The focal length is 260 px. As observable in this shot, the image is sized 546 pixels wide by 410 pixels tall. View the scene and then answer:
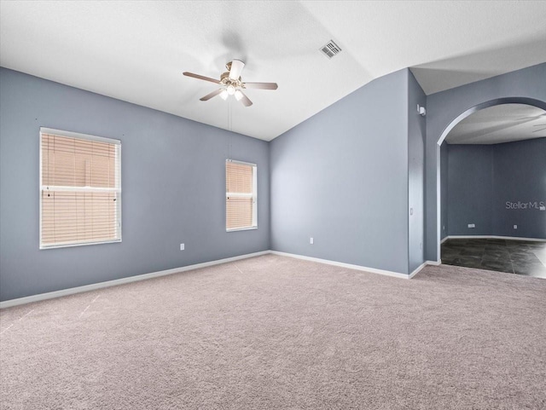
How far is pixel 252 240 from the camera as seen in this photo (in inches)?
235

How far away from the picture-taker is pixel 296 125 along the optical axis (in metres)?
5.75

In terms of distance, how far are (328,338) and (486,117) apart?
6.74 meters

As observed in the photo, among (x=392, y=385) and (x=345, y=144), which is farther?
(x=345, y=144)

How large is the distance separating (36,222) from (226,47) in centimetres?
329

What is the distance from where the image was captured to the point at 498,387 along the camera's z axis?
5.49 ft

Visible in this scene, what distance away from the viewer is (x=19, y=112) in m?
3.18

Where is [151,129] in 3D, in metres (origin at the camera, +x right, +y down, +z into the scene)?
(-2.06, -1.27, 4.34)

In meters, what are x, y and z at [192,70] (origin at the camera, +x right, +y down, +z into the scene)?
(-1.11, -1.86, 3.54)

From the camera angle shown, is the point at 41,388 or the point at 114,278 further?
the point at 114,278

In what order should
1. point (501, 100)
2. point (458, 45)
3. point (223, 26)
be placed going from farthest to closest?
point (501, 100), point (458, 45), point (223, 26)

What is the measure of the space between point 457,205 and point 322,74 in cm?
733

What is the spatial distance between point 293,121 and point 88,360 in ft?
16.5

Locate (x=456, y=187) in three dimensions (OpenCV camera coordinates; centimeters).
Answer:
(619, -60, 862)

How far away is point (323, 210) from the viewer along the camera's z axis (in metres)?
5.25

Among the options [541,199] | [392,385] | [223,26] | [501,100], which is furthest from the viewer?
[541,199]

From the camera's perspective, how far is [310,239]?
5.50 meters

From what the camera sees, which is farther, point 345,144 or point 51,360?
point 345,144

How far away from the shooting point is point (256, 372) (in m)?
1.84

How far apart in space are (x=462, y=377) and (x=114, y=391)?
2.35 m

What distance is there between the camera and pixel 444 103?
15.8 ft

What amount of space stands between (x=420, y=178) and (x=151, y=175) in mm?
4783

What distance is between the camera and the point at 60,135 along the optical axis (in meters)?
3.50
